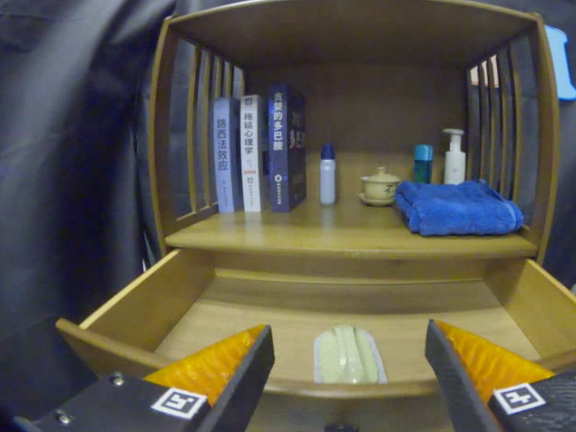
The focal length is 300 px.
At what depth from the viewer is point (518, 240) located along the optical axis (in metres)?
0.323

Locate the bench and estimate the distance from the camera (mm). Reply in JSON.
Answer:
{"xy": [346, 233], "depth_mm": 422}

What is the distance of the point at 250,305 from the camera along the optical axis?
0.454 metres

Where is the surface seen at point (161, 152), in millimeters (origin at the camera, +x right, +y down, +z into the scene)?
(-195, -108, 414)

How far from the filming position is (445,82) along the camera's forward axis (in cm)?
55.6

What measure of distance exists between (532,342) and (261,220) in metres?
0.472

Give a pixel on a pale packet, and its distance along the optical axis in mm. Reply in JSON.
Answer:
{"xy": [349, 356], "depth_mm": 284}

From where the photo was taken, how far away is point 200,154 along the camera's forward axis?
544 mm

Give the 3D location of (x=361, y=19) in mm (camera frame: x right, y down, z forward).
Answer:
(93, -352, 356)

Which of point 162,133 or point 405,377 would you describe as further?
point 162,133

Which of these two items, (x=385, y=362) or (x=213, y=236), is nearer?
(x=385, y=362)

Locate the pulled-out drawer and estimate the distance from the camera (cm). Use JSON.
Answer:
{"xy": [127, 314], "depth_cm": 30.0}

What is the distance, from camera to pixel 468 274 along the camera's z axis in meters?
0.440

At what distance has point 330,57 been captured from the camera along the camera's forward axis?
22.21 inches

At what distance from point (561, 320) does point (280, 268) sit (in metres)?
0.443

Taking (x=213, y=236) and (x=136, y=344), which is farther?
(x=213, y=236)

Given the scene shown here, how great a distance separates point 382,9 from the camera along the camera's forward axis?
1.022ft

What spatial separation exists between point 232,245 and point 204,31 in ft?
1.327

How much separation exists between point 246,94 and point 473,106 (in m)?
0.542

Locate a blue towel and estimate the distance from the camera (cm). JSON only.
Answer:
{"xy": [460, 207], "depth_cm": 36.1}

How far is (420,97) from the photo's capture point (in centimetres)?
58.4
